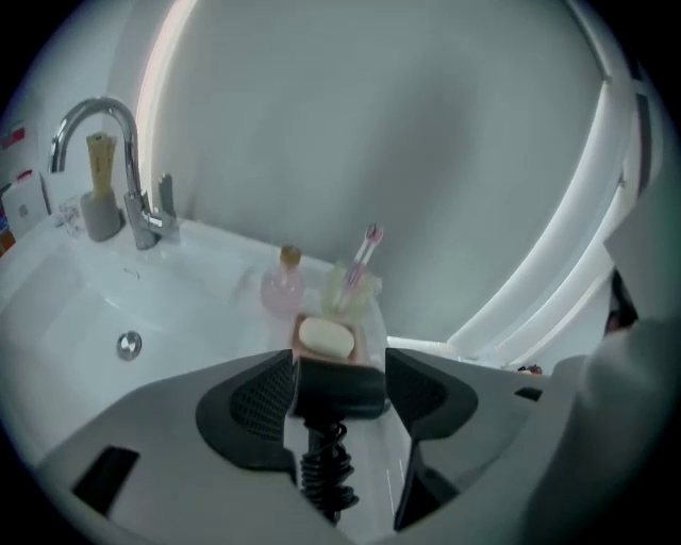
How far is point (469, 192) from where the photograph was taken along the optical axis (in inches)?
15.12

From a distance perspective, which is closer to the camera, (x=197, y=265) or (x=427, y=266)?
(x=197, y=265)

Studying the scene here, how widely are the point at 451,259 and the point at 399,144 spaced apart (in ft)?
1.394

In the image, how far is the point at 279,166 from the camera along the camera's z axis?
0.330m

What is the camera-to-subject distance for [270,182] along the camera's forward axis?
348mm

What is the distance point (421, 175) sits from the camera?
0.360m

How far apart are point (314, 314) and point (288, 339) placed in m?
0.071

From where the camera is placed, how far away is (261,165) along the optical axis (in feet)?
1.060

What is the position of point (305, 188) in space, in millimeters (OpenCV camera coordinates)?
(-87, -206, 367)

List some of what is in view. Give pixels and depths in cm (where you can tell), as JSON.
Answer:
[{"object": "clear cup", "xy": [343, 293]}, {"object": "chrome faucet", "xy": [131, 158]}, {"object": "pink bottle", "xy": [284, 287], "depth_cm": 25.2}, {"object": "pink soap dish", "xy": [359, 348], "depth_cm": 26.5}, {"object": "toothbrush", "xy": [366, 249], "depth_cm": 29.3}]

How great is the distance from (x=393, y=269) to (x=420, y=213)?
0.649ft

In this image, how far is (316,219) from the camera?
1.347 ft

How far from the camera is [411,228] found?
0.448 meters

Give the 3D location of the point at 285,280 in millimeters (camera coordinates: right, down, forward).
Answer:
(-89, 13, 249)

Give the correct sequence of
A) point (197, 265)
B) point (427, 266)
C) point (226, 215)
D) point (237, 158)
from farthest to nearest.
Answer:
point (427, 266), point (226, 215), point (237, 158), point (197, 265)

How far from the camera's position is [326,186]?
36.9 centimetres

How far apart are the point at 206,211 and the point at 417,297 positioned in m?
0.758

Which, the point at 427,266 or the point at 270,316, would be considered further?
the point at 427,266
